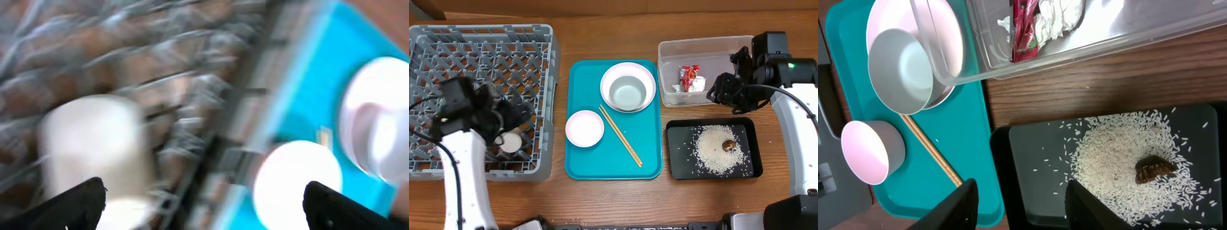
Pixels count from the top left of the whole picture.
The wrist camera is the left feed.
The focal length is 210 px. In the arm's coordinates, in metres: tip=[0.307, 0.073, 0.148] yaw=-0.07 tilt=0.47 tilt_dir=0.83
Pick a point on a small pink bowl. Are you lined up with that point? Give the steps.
Small pink bowl: at (297, 182)
Going straight down, the gripper lands at: (164, 133)
Gap right in the image: about 0.153 m
Gap up in the image: about -0.060 m
Image right, in the arm's axes = (cos(yaw), sin(yaw)) = (cos(-0.07), sin(-0.07)) = (0.998, -0.070)
Image up, in the arm's axes = (-sin(yaw), cos(yaw)) = (0.070, 0.998)
Move = gap right * image right + gap up * image up = 0.153 * (0.998, -0.070) + (-0.060) * (0.070, 0.998) = (0.148, -0.071) m
New position = tip + move = (0.307, 0.073) + (0.148, -0.071) = (0.455, 0.002) m
Length of the move = sqrt(0.148^2 + (-0.071)^2) = 0.164 m
Lined up (within 0.02 m)? 0.164 >= 0.02, so no
